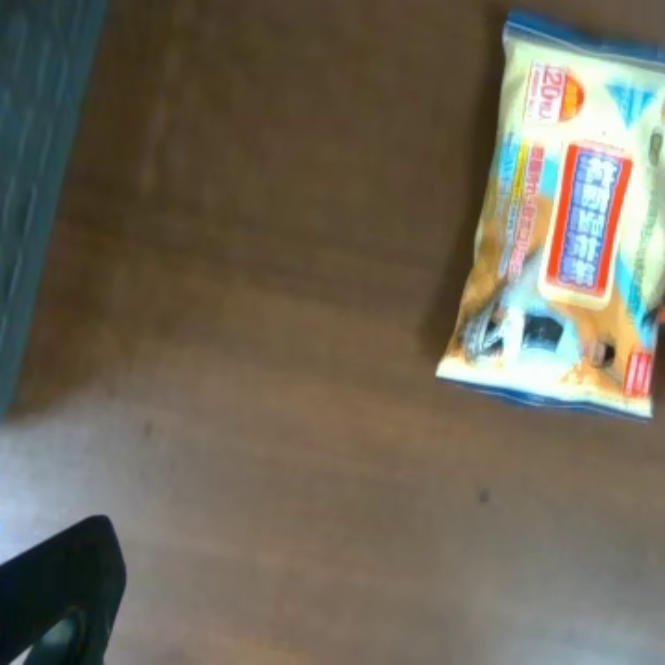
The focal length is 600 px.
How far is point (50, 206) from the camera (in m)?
0.364
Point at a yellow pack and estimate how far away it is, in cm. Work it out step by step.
Position in the image: (602, 100)
Edge pixels: (540, 403), (614, 42)
Size in pixels = √((614 − 540)² + (403 − 42)²) = 369 px
True size ≈ 22.6 cm
Distance from the camera = focal length × true size ÷ size in pixels = 600 × 22.6 ÷ 369 = 36.7 cm
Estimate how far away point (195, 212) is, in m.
0.380
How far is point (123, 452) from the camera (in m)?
0.377
